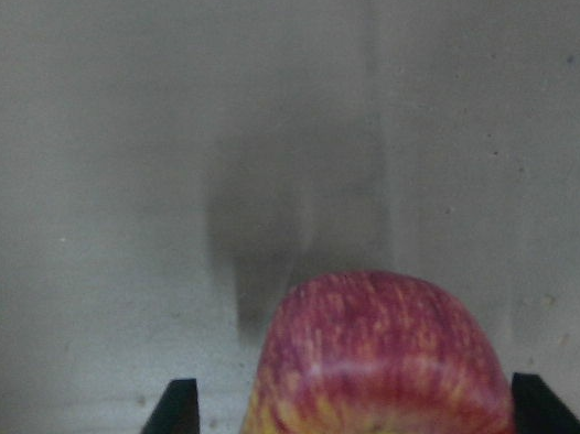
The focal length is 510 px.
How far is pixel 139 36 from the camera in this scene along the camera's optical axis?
0.520ft

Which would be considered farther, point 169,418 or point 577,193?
point 577,193

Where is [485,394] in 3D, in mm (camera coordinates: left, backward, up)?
(-41, -106, -37)

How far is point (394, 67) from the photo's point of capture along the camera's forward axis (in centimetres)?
15.5

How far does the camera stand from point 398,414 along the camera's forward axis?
0.345 ft

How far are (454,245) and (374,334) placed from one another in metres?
0.063

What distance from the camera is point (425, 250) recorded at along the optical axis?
6.36 inches

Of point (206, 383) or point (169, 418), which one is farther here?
point (206, 383)

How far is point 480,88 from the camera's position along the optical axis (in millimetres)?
155

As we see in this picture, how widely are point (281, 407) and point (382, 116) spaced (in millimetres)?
91

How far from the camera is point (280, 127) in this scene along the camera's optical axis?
0.159m

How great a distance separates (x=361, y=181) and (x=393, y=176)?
1.0 cm

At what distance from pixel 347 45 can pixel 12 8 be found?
10.4cm

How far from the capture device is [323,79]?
0.157 m

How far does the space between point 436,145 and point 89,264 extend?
0.117 metres

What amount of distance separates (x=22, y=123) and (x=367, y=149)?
10.9 centimetres

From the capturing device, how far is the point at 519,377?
5.50 inches

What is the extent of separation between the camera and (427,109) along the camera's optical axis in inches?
6.16

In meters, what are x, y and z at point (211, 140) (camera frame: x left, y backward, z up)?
(0.025, -0.161, 0.024)

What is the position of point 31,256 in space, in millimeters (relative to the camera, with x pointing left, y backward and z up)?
(83, -169, -13)

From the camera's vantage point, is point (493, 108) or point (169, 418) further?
point (493, 108)
